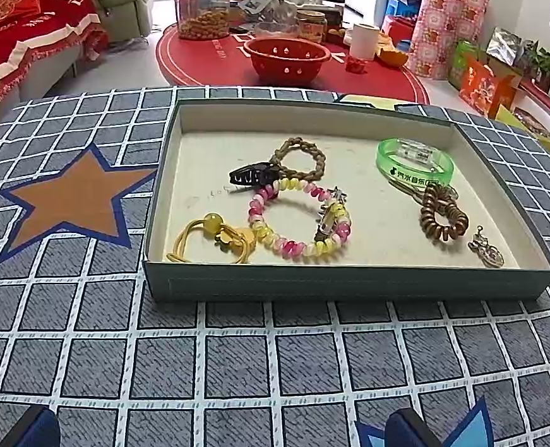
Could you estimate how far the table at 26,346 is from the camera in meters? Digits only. 0.185
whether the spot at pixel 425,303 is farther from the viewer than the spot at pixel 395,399 Yes.
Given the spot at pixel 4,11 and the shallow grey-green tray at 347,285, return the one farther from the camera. spot at pixel 4,11
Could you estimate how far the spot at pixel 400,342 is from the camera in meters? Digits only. 0.215
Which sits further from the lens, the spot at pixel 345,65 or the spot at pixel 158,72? spot at pixel 158,72
